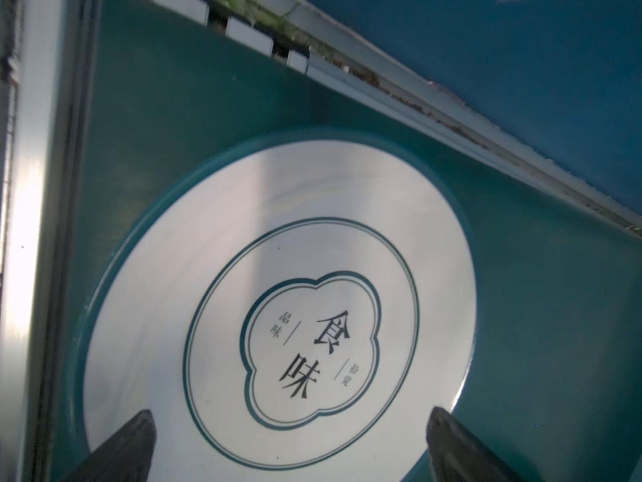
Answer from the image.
Verify: the spot at column 308, row 158 has smaller depth from the camera than the spot at column 400, row 214.
A) Yes
B) No
Answer: A
Verify: the spot at column 175, row 143 has smaller depth from the camera than the spot at column 447, row 261.
A) No
B) Yes
Answer: B
Verify: the spot at column 252, row 45 has smaller depth from the camera than the spot at column 584, row 411.
A) No
B) Yes
Answer: B
Can you measure the spot at column 308, row 158 to the spot at column 584, row 411?
A) 73.0 cm
B) 40.2 cm
Answer: B
Checking: how far is the spot at column 71, row 270 from my camera right now?
A) 9.4 cm
B) 17.7 cm
Answer: A
Tell me how far it is between the spot at column 447, row 261 and the spot at column 71, row 270.
A) 10.7 cm
B) 19.7 cm
Answer: B
